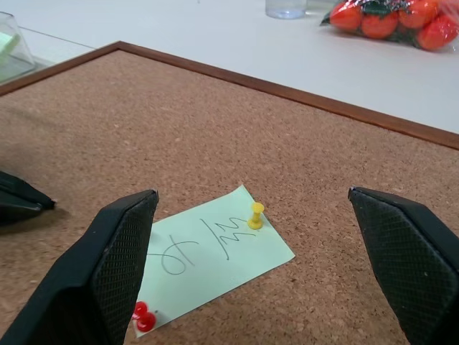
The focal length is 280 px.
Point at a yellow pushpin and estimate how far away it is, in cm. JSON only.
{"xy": [255, 216], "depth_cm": 14.1}
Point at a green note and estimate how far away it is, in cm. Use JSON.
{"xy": [209, 261], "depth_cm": 13.1}
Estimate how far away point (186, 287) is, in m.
0.12
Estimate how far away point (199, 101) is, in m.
0.24
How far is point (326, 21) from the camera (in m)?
0.41
